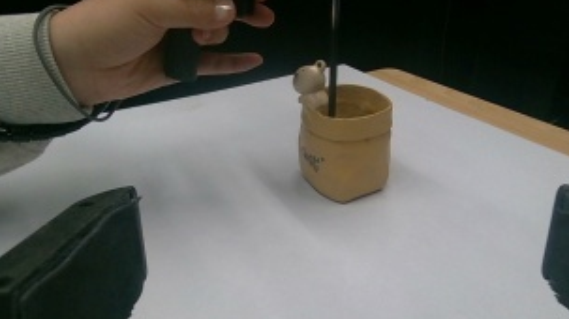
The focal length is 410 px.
Before the grasp: does the tan pot near (342, 139) fit within a 7 inches grip aperture? (yes/no)
yes
Need depth of the tan pot near (342, 139) from the camera.
12.2 inches
